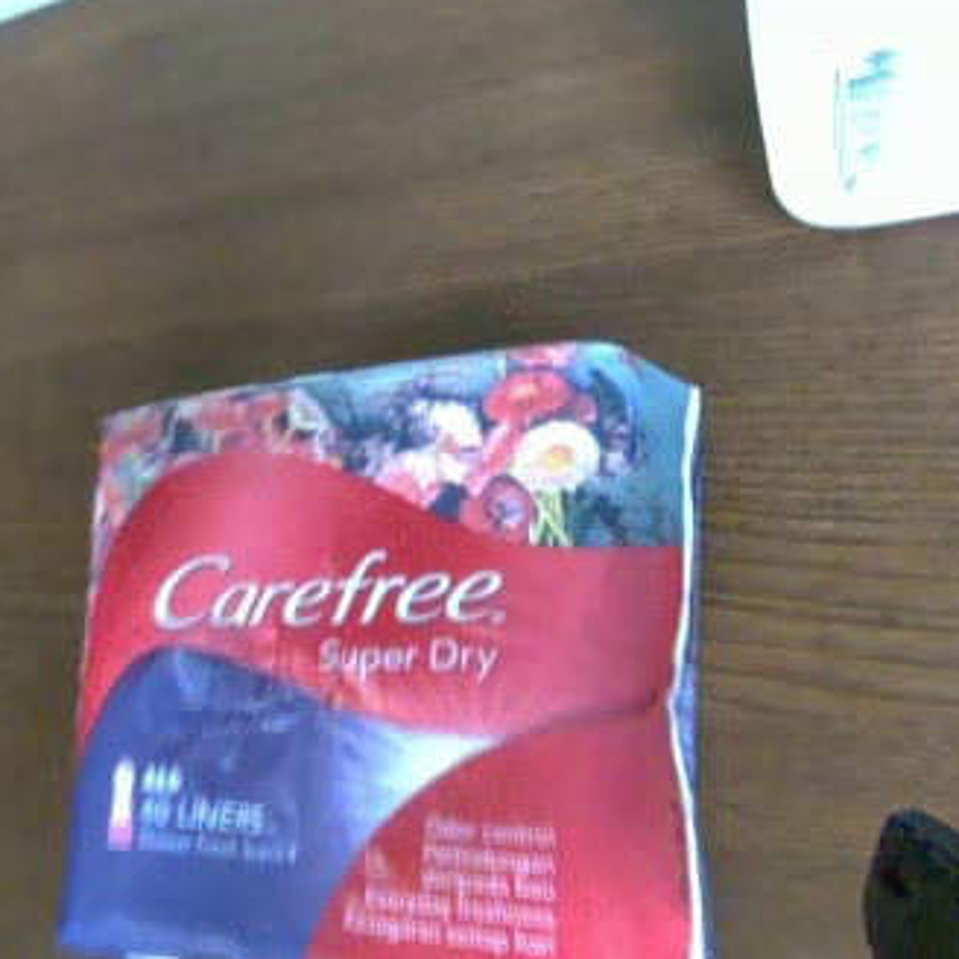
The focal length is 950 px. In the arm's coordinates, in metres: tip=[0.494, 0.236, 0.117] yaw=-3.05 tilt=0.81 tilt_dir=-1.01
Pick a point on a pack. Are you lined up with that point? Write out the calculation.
Pack: at (390, 735)
Going straight down, the gripper lands at: (582, 827)
Offset right in the image ≈ -0.033 m
Offset up in the image ≈ 0.015 m
Image right, in the arm's axes = (cos(yaw), sin(yaw)) = (cos(-3.05), sin(-3.05)) = (-0.996, -0.091)
Image up, in the arm's axes = (-sin(yaw), cos(yaw)) = (0.091, -0.996)
Move = offset right * image right + offset up * image up = -0.033 * (-0.996, -0.091) + 0.015 * (0.091, -0.996) = (0.034, -0.012) m
Goal = tip + move = (0.494, 0.236) + (0.034, -0.012) = (0.528, 0.224) m
Length of the move = sqrt(0.034^2 + (-0.012)^2) = 0.036 m
Lined up (within 0.02 m)? 0.036 >= 0.02, so no
